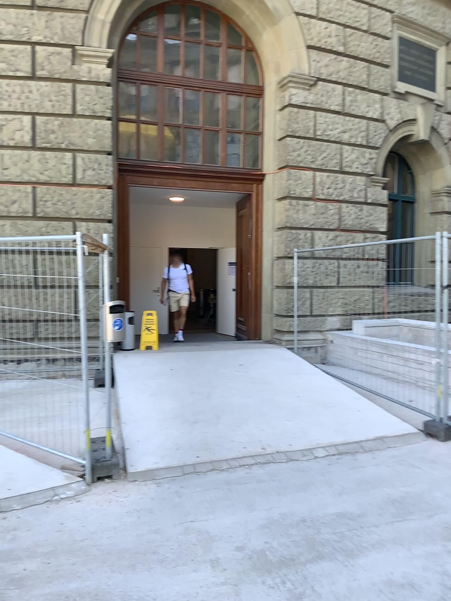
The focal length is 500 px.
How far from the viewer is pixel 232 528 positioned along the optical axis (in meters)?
3.21

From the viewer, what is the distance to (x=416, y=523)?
3225 mm

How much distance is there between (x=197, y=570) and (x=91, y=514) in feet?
3.28

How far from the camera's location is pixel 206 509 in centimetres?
347

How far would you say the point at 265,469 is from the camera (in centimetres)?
419

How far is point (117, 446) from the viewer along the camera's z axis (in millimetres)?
4531

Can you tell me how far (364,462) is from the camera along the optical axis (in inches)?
169

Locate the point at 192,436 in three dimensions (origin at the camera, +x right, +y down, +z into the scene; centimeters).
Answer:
(-30, 135, 473)

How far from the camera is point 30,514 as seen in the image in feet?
11.3

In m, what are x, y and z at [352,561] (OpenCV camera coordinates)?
(0.72, 1.51, 2.83)

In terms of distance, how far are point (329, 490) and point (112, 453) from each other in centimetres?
175

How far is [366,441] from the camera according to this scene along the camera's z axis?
4711 mm

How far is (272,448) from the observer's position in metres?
4.50

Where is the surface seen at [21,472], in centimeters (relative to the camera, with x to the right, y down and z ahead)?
(-163, 143, 400)
